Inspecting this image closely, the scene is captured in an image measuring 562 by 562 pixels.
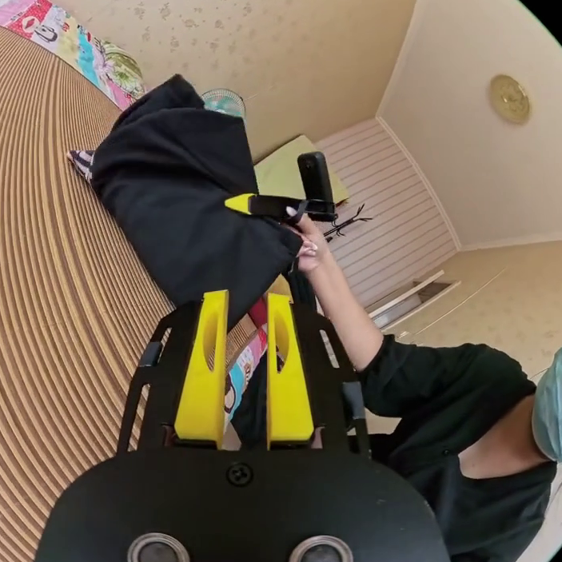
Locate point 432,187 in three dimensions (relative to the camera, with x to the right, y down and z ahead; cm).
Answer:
(237.1, -145.8, 292.7)

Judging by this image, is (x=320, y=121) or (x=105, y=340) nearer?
(x=105, y=340)

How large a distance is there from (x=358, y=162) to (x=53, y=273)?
3673 mm

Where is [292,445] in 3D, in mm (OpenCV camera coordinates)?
(5, 50, 58)

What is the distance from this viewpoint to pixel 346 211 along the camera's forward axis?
3.04 metres

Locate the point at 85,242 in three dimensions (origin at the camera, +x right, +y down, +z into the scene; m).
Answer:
(-0.249, -0.056, 0.218)

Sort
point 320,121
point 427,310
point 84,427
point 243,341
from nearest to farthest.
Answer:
1. point 84,427
2. point 243,341
3. point 427,310
4. point 320,121

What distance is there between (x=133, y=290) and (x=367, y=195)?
3.41m

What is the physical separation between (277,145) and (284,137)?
0.501ft

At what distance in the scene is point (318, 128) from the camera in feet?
8.97

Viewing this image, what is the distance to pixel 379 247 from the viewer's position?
3088 mm

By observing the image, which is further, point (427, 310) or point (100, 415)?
point (427, 310)

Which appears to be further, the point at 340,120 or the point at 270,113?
the point at 340,120

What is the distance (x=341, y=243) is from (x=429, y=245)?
1.45 meters

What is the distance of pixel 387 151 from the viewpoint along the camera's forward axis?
9.905 ft

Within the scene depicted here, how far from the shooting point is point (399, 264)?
121.80 inches

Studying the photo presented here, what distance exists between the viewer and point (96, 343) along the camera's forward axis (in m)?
0.18

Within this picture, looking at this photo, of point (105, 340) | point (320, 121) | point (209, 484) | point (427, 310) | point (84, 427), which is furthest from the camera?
point (320, 121)

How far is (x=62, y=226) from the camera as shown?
189 millimetres

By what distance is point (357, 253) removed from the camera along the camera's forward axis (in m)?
3.08

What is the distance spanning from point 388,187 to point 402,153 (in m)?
0.68

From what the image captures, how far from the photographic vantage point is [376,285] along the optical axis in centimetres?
309.6

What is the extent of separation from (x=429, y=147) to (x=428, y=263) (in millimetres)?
1675
